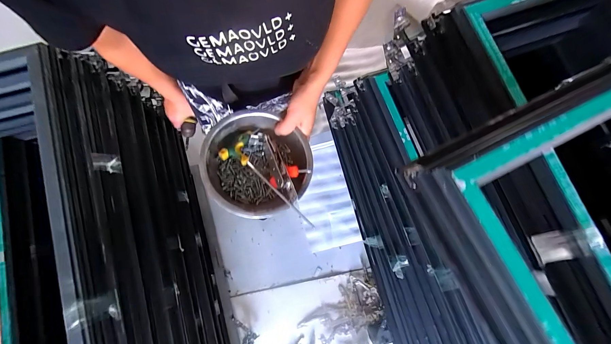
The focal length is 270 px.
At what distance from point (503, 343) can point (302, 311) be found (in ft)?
3.64

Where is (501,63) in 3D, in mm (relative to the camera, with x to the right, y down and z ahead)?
(323, -178, 441)

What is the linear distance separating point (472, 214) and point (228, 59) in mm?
344

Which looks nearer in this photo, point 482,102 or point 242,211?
point 242,211

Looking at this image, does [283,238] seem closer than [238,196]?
No

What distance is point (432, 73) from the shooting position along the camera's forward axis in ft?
1.80

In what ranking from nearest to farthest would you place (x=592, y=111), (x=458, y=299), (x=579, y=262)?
(x=592, y=111), (x=579, y=262), (x=458, y=299)

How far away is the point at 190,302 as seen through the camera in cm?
88.4

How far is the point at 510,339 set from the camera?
345 mm

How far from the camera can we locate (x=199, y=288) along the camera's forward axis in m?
0.98

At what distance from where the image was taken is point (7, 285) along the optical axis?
30.29 inches

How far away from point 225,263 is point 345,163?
0.79 metres

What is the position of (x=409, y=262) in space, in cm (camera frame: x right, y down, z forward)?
(31.6, 27.7, 81.8)

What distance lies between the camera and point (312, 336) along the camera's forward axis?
4.253ft

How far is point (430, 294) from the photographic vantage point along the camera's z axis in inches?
29.51

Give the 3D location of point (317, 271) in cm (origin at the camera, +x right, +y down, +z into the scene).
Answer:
(6.4, 50.9, 137.6)

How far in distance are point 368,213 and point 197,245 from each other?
0.68 meters

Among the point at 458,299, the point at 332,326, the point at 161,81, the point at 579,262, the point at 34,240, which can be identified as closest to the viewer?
the point at 579,262

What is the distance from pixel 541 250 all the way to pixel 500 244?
19.6 cm

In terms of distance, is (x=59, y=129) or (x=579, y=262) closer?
(x=579, y=262)

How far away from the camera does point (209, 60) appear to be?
0.30m

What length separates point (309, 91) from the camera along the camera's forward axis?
1.446 ft

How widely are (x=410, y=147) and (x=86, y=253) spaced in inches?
30.45
